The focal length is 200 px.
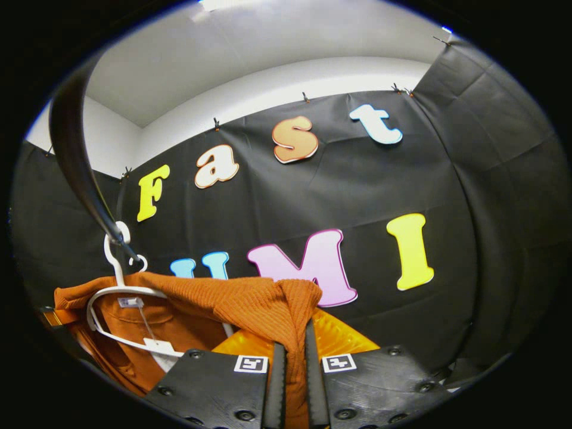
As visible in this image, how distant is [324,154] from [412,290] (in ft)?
2.189

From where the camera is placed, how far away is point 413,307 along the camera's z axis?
481 mm

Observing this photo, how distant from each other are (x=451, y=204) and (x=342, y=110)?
687 mm

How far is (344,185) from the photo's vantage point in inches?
26.07

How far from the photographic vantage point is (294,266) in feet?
2.006

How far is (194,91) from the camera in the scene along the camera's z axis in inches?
59.85

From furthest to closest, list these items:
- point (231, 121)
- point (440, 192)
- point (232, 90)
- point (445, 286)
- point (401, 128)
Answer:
point (232, 90) > point (231, 121) > point (401, 128) > point (440, 192) > point (445, 286)

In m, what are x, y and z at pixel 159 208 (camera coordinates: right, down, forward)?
(-0.631, -0.040, 0.802)

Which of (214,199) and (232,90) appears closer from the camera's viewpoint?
(214,199)

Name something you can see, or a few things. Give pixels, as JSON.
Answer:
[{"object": "rail", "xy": [76, 161]}, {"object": "sweater", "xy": [243, 304]}]

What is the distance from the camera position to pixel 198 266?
69.6 centimetres

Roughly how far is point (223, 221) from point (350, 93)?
3.290 ft

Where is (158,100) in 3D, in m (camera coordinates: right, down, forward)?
(-1.462, -1.485, 1.403)

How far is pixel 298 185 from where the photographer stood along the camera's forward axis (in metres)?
0.700

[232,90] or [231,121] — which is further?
[232,90]

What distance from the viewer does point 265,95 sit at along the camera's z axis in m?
1.313

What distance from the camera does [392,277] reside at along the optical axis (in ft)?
1.734

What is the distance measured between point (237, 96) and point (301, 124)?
110.3 cm
